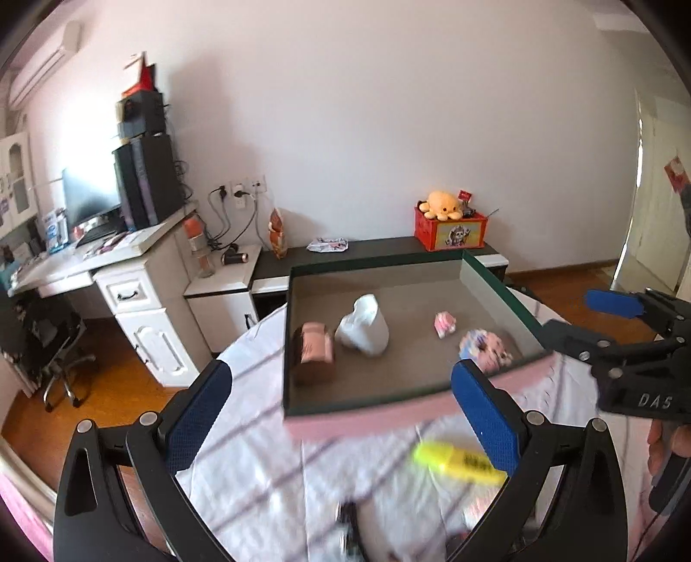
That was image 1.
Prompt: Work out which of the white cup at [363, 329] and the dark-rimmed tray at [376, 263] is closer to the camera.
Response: the white cup

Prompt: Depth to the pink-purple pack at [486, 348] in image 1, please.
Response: around 26.1cm

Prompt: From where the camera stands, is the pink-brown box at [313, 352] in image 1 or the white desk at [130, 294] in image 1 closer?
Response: the pink-brown box

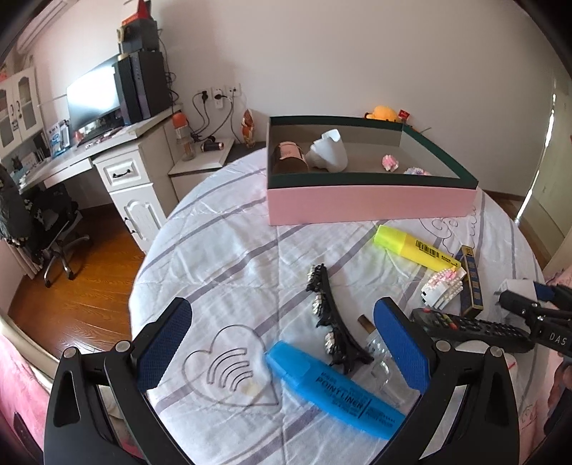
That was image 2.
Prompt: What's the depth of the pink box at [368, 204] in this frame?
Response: around 22.0cm

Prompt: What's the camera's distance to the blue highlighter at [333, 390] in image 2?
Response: around 10.5cm

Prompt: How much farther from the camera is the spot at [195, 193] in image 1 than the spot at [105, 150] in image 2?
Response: 41.8cm

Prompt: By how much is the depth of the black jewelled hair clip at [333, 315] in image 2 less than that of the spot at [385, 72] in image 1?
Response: 78.7cm

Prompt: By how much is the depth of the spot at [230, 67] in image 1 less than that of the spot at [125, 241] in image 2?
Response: 42.4cm

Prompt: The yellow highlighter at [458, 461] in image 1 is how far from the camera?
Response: around 17.2cm

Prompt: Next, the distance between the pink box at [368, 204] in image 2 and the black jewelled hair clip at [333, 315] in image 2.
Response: around 12.8cm

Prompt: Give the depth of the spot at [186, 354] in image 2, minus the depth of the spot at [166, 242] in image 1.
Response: -72.9cm

